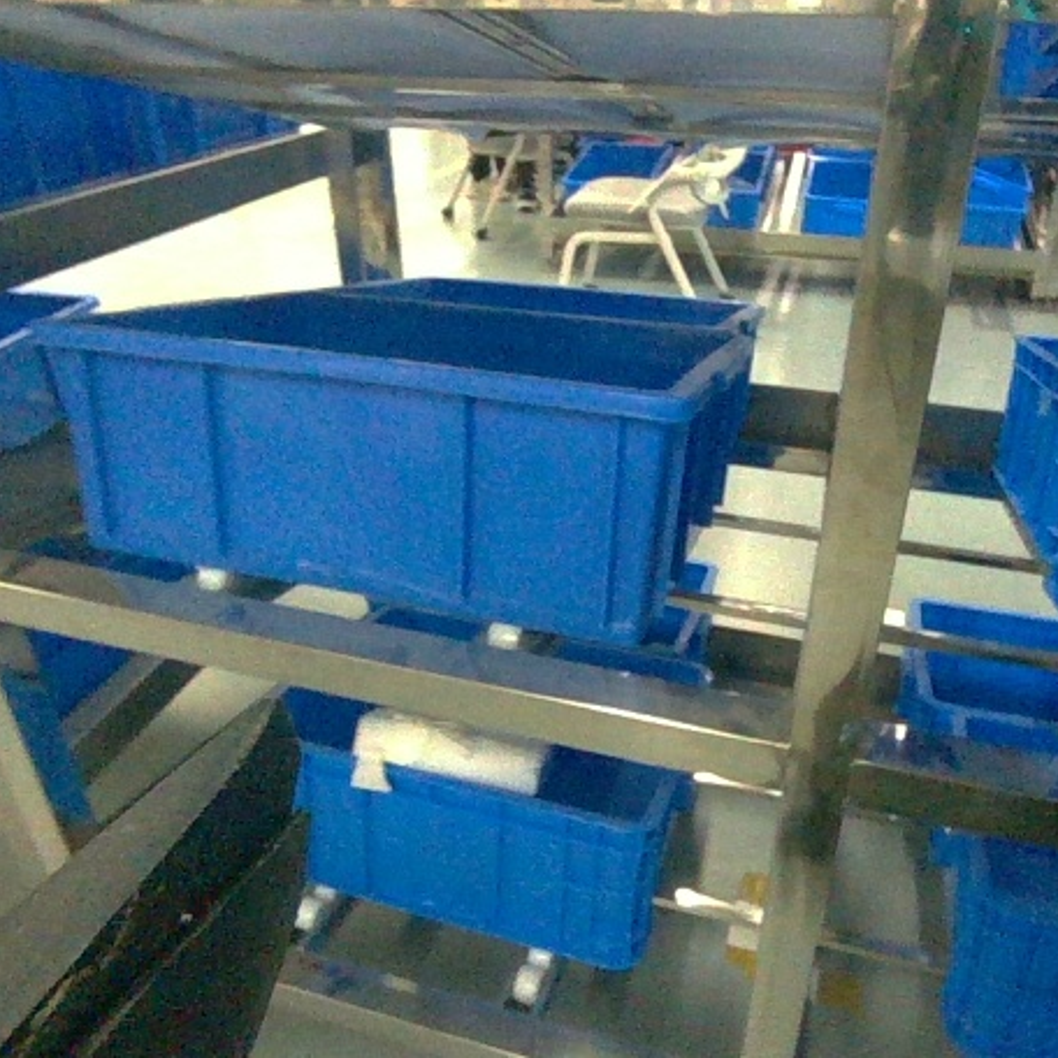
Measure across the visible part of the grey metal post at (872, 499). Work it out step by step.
Actual size ≈ 3.8 cm
Opposite edges: (826, 491), (906, 506)
Size in pixels = √((906 - 826)² + (506 - 491)²) = 81 px
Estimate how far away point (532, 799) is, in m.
0.834
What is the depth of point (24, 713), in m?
0.778
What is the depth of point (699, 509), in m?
0.784
